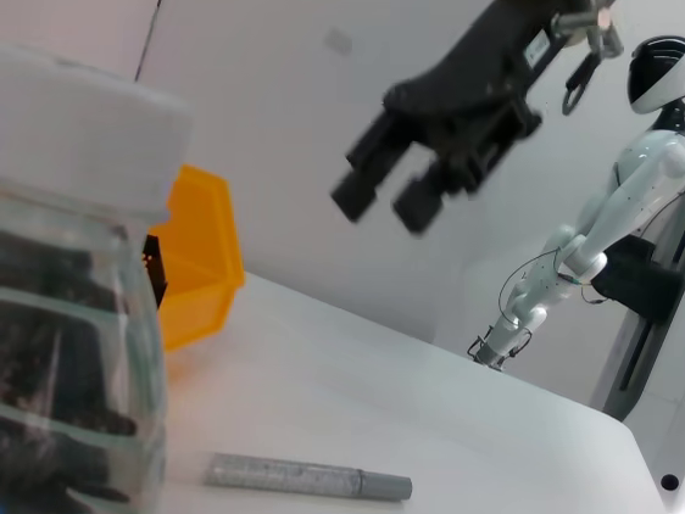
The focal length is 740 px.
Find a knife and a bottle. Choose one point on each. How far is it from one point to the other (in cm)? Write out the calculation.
Knife: at (306, 478), depth ≈ 37.7 cm
Bottle: at (73, 314), depth ≈ 11.2 cm
Offset across the image ≈ 10.9 cm
Depth offset = 37.7 - 11.2 = 26.5 cm
Distance = √(offset across the image² + depth offset²) = √(10.9² + 26.5²) = 28.7 cm
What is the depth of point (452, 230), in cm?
78.3
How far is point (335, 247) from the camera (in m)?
0.798
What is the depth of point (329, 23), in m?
0.780
